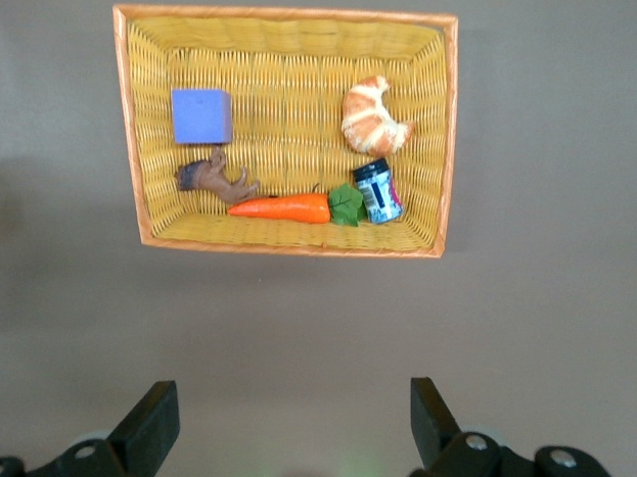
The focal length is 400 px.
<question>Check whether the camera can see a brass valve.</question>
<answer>No</answer>
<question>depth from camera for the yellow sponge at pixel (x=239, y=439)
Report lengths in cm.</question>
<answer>Not in the image</answer>
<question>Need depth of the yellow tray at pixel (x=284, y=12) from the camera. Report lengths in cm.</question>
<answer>Roughly 44.1 cm</answer>
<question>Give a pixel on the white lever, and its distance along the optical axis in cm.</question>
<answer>Not in the image</answer>
